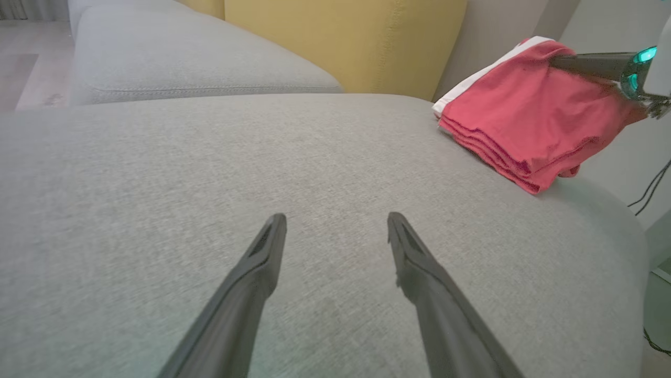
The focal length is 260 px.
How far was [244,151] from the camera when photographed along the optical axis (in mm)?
201

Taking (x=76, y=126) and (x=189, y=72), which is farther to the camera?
(x=189, y=72)

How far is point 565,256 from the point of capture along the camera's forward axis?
206 mm

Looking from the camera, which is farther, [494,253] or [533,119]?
[533,119]

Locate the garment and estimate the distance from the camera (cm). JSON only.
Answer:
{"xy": [525, 121], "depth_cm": 28.8}

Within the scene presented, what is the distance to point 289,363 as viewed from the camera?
10.0cm

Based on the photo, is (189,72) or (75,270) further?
(189,72)

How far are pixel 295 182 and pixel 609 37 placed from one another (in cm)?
104.3

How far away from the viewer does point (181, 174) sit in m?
0.166

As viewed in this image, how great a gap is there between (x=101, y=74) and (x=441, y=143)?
540 mm

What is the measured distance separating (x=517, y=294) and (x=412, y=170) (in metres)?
0.126

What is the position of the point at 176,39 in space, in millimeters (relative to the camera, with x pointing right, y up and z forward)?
(-360, 367, 566)

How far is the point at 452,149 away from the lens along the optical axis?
30.9 cm

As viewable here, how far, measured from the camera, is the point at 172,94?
42.8 centimetres

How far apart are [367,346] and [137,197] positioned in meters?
0.147

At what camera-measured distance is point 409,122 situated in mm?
361

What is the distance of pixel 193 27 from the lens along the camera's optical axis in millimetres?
711

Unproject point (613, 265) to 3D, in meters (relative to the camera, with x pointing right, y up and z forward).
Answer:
(0.252, -0.059, 0.219)
